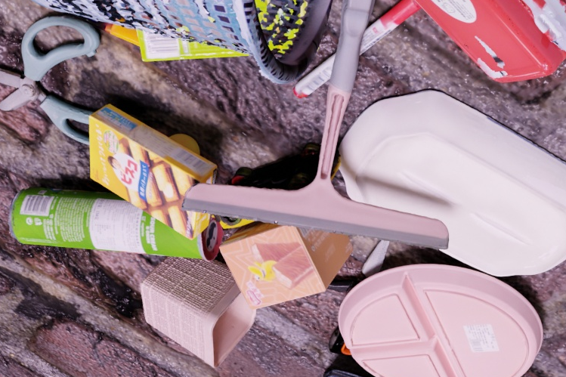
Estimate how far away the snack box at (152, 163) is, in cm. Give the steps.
Edges: (90, 142), (212, 217)
True size: about 14.5 cm
Apparent size = sqrt((212 - 90)^2 + (217 - 142)^2) = 143 px
Focal length: about 690 px
Distance = focal length * true size / apparent size = 690 * 14.5 / 143 = 70.0 cm
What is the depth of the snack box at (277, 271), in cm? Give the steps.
Edges: (229, 271), (351, 240)
True size: about 13.0 cm
Apparent size = sqrt((351 - 229)^2 + (271 - 240)^2) = 126 px
Distance = focal length * true size / apparent size = 690 * 13.0 / 126 = 71.2 cm
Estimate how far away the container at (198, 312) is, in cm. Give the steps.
Edges: (152, 271), (245, 334)
True size: about 13.2 cm
Apparent size = sqrt((245 - 152)^2 + (334 - 271)^2) = 112 px
Distance = focal length * true size / apparent size = 690 * 13.2 / 112 = 81.3 cm
